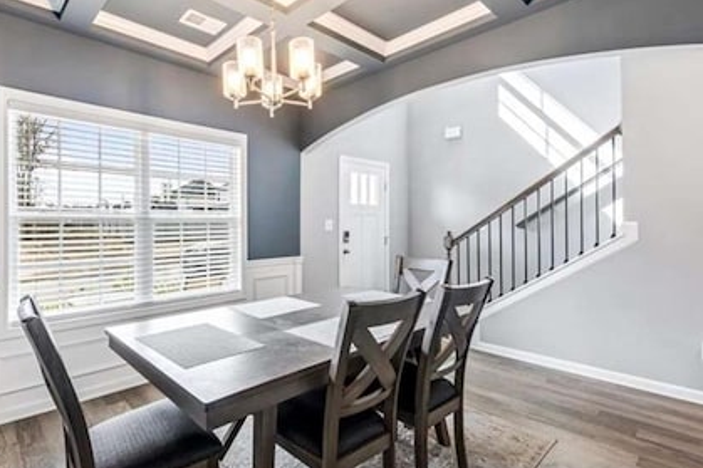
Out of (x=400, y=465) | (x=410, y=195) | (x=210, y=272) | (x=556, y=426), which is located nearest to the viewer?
(x=400, y=465)

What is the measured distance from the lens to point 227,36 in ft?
9.82

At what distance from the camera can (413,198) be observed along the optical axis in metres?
6.35

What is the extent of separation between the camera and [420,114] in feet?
20.4

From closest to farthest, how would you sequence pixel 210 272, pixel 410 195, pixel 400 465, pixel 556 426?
1. pixel 400 465
2. pixel 556 426
3. pixel 210 272
4. pixel 410 195

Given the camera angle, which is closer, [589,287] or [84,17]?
[84,17]

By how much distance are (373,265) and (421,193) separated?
1329 millimetres

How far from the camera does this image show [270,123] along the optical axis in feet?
13.4

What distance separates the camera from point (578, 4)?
270cm

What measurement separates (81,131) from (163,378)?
7.42 ft

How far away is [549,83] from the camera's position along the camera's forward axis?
520 centimetres

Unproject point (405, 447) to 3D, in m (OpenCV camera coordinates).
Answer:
(0.28, 1.25, 2.57)

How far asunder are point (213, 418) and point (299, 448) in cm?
55

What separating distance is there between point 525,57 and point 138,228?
10.0ft

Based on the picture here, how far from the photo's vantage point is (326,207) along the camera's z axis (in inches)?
200

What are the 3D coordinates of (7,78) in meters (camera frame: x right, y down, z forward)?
(-2.26, -1.03, 2.34)

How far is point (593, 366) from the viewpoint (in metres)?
3.88

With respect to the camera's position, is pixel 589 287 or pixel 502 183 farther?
pixel 502 183

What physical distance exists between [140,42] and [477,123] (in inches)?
168

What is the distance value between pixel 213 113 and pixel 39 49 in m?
1.40

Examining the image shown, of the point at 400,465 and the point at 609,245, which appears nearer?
the point at 400,465

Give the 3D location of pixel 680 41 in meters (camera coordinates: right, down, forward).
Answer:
(1.67, -1.02, 2.44)

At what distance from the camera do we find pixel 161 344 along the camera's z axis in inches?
65.7
